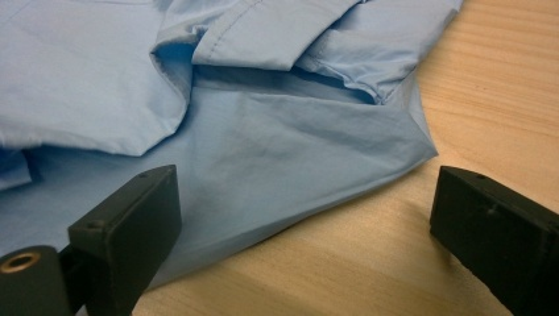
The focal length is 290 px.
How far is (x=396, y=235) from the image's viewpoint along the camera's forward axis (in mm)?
104

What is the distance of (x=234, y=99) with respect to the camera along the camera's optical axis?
116 mm

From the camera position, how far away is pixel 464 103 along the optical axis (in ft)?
0.421

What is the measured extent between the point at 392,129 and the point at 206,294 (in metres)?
0.086

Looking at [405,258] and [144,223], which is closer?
[144,223]

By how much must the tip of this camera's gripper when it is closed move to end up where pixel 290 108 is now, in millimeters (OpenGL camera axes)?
(-4, 29, -4)

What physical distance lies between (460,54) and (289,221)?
4.91 inches

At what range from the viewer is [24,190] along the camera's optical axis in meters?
0.104

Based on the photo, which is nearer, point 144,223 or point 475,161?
point 144,223

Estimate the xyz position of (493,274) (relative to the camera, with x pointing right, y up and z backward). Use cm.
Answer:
(5.0, -2.7, -6.6)

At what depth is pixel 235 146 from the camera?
0.103 m

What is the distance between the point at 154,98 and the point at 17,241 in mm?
69

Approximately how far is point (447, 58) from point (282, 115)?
9.2cm

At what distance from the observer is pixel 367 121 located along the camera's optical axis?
0.329 ft

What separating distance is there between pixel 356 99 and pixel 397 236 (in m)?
0.061

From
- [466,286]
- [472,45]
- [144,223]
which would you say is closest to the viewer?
[144,223]

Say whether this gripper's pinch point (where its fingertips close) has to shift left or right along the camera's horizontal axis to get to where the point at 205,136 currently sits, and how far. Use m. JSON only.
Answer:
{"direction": "left", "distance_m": 0.037}

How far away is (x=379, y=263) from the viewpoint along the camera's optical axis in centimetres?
10.0

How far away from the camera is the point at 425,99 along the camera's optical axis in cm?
13.1

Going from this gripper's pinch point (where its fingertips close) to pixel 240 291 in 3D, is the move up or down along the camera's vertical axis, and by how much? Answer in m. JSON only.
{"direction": "down", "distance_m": 0.038}

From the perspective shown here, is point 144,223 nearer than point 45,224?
Yes

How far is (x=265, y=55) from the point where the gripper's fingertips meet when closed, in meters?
0.054

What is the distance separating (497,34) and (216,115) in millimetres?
149

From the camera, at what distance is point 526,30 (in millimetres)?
147

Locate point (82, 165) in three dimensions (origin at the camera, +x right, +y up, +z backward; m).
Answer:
(-0.074, -0.003, -0.107)

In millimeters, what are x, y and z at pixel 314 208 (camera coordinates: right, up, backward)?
(12, -16, -92)

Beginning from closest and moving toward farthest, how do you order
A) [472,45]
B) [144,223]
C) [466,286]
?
[144,223] → [466,286] → [472,45]
